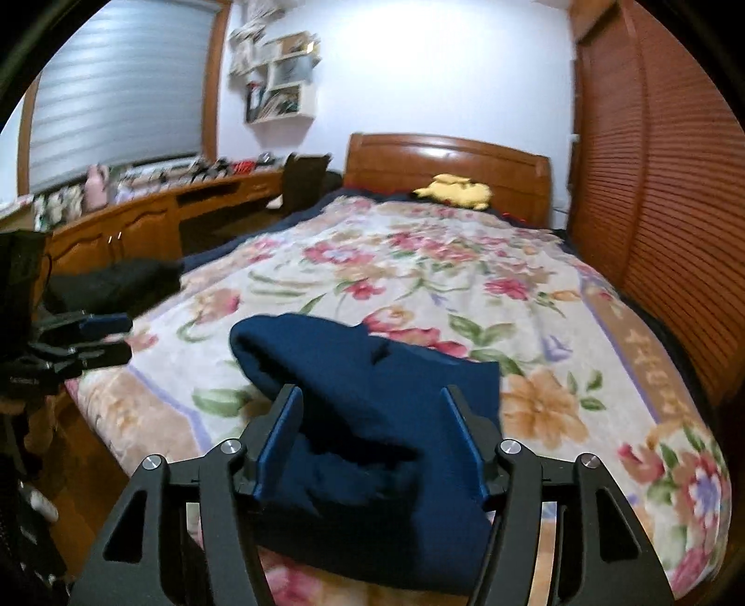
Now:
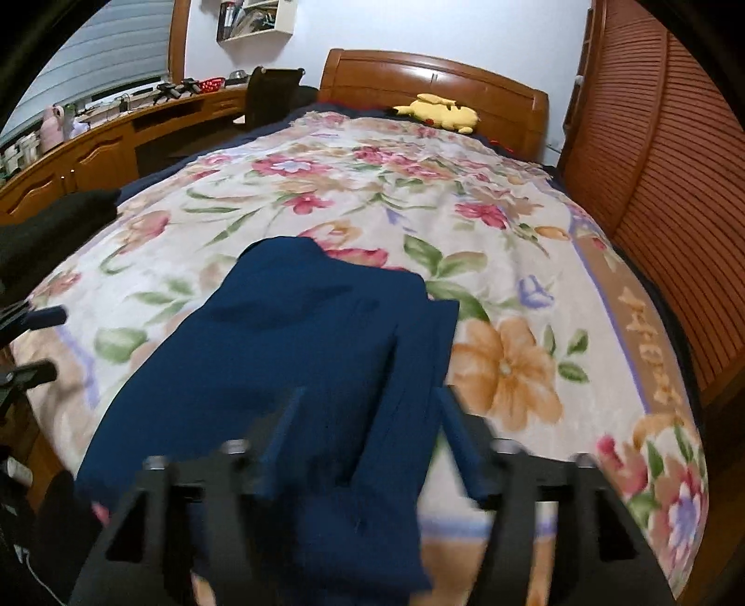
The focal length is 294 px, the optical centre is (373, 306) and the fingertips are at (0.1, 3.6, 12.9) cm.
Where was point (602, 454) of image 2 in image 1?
[622, 457]
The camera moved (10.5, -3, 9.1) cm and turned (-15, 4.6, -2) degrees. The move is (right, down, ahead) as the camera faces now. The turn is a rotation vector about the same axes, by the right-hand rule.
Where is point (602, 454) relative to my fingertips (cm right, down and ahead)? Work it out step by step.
In image 1: (622, 457)
Lens distortion: too large to triangulate
Depth ≈ 18.5 cm
Right of the camera ≈ 21.6 cm
Down from the camera ≈ 13.9 cm
From the fingertips = (right, down, depth) − fingertips = (21.6, 13.9, 18.5) − (0.1, 3.6, 12.9) = (21.5, 10.3, 5.6) cm
Between the fingers? no
